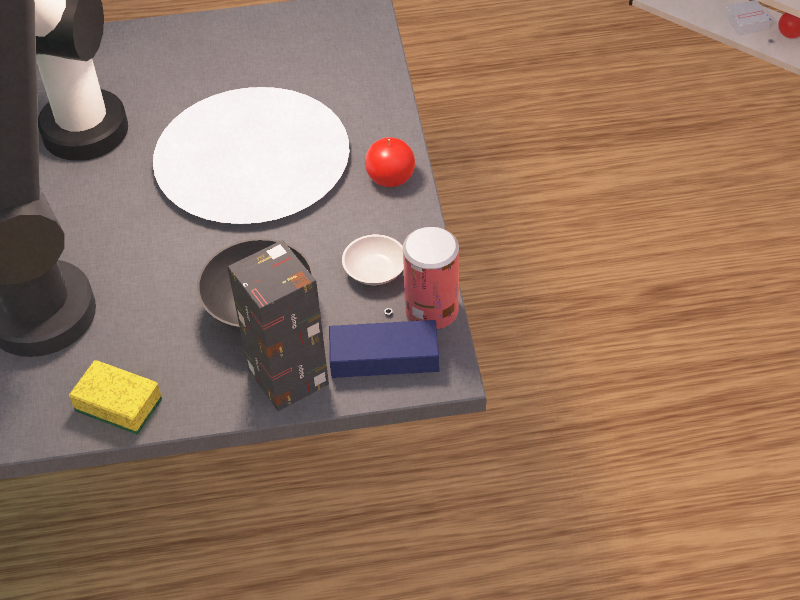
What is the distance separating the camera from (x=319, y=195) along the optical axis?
5.630ft

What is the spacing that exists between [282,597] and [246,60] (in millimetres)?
849

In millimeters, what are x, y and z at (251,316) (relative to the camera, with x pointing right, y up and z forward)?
(-162, -18, 1412)

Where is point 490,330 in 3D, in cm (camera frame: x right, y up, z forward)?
(16.9, -5.7, 241.1)

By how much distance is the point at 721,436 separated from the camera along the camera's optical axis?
2245mm

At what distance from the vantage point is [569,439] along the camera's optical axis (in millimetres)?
2251

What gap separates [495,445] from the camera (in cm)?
224.8

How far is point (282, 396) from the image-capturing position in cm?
149.5

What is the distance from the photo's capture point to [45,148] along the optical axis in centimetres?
181.1

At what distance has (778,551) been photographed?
6.890ft

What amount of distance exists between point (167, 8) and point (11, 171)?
69.62 inches

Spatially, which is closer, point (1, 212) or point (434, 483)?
point (1, 212)

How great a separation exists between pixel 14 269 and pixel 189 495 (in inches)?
32.58

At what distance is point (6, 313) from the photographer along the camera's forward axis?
1.574m

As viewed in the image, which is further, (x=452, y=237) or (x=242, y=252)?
(x=242, y=252)

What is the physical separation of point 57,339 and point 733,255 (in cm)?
143.4

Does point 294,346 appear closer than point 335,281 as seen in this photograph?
Yes
